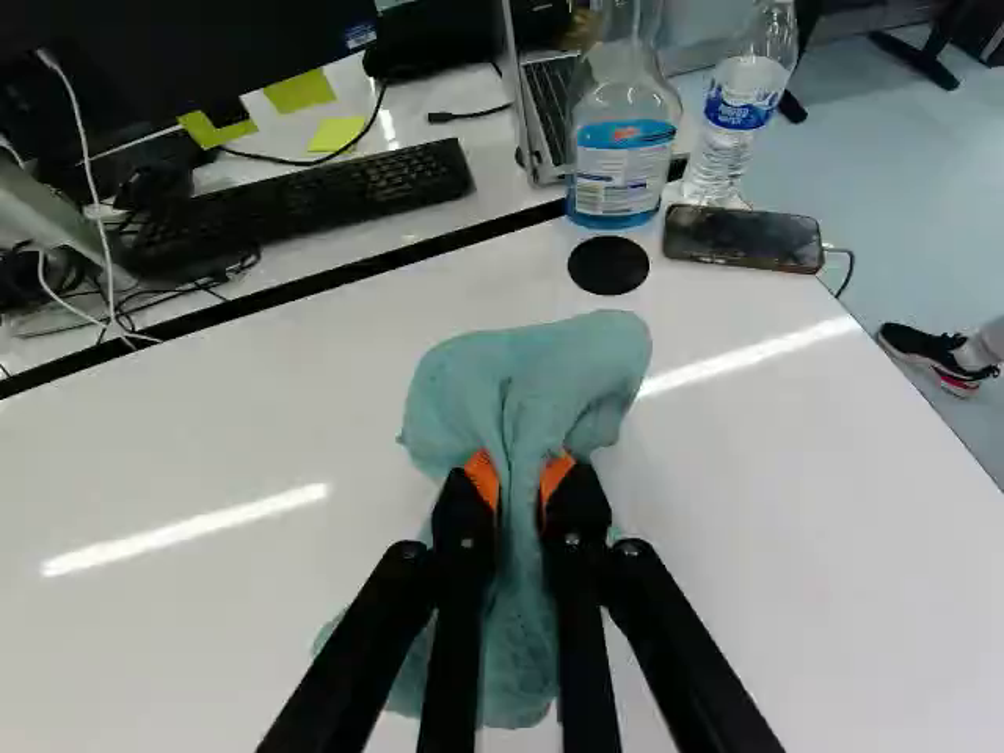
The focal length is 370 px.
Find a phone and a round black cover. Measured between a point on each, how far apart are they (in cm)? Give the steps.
Phone: pixel (741, 239), depth ≈ 40.9 cm
Round black cover: pixel (609, 265), depth ≈ 42.3 cm
Gap in the image plane ≈ 14.4 cm
Depth gap = 42.3 − 40.9 = 1.4 cm
Distance = √(gap in the image plane² + depth gap²) = √(14.4² + 1.4²) = 14.5 cm
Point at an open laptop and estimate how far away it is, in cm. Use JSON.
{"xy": [548, 98], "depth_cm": 54.7}
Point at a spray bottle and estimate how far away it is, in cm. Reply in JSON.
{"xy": [618, 156], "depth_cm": 36.7}
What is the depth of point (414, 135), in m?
0.57
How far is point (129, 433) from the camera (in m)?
0.39
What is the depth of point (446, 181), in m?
0.47
